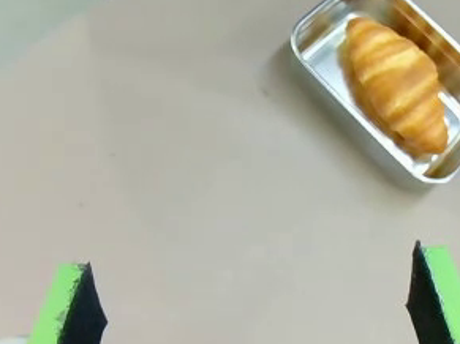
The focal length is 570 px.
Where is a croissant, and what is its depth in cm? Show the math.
Location: (394, 78)
Edges: (346, 34), (446, 134)
Size in pixels = √((446 - 346)² + (134 - 34)²) = 141 px
True size ≈ 13.1 cm
Distance from the camera = focal length · true size / size in pixels = 570 · 13.1 / 141 = 53.0 cm
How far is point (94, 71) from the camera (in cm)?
50.1
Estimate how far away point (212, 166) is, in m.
0.483
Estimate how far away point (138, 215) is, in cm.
45.9
